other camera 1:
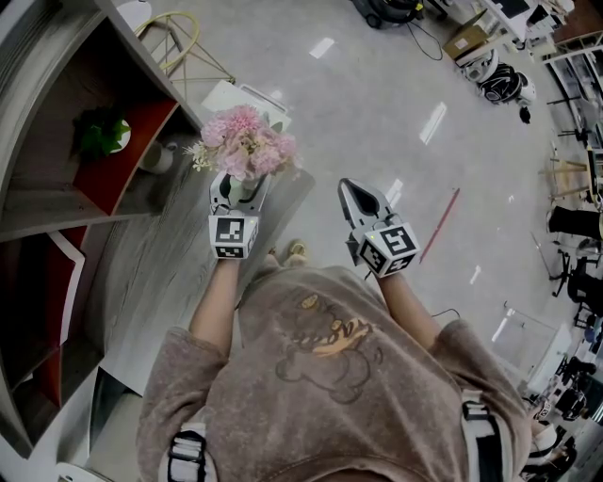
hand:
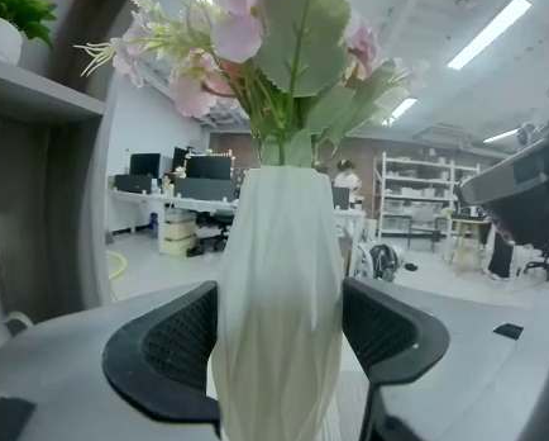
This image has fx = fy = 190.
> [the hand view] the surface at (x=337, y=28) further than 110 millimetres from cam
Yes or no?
No.
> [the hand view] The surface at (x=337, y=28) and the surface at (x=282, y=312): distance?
About 119 millimetres.
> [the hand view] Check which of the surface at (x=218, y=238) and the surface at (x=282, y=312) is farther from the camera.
The surface at (x=218, y=238).
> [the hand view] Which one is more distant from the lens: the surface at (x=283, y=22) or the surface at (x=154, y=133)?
The surface at (x=154, y=133).
